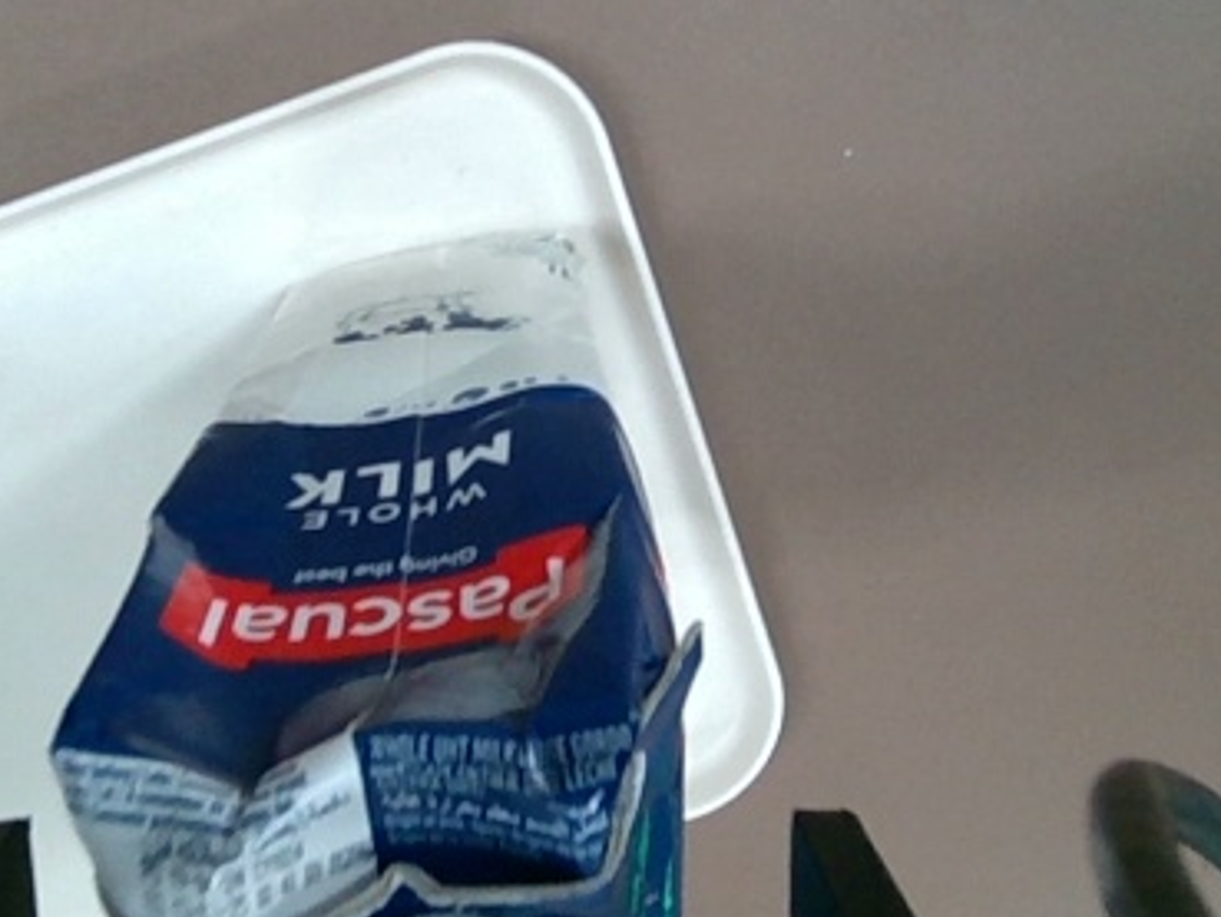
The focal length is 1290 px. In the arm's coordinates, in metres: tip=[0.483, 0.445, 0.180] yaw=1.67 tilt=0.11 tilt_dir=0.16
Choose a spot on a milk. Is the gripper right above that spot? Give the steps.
Milk: at (395, 799)
Where the gripper would land: (413, 835)
Error right in the image ≈ -0.001 m
Error up in the image ≈ 0.021 m
Image right, in the arm's axes = (cos(yaw), sin(yaw)) = (cos(1.67), sin(1.67)) = (-0.099, 0.995)
Image up, in the arm's axes = (-sin(yaw), cos(yaw)) = (-0.995, -0.099)
Move = error right × image right + error up × image up = -0.001 × (-0.099, 0.995) + 0.021 × (-0.995, -0.099) = (-0.021, -0.003) m
Goal = tip + move = (0.483, 0.445) + (-0.021, -0.003) = (0.462, 0.442) m
Distance to move = √((-0.021)² + (-0.003)²) = 0.021 m
Lined up (within 0.02 m)? 0.021 ≥ 0.02, so no
